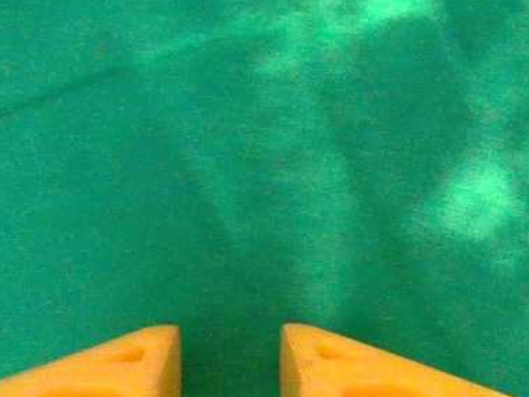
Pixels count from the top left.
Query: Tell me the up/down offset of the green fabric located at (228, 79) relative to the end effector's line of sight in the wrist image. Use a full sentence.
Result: In the eye-in-hand camera, the up/down gap between the gripper's aim and the green fabric is 4.2 centimeters up.
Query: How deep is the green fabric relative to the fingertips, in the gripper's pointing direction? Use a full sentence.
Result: The remaining forward travel before the fingers are even with the green fabric is 1.8 centimeters.
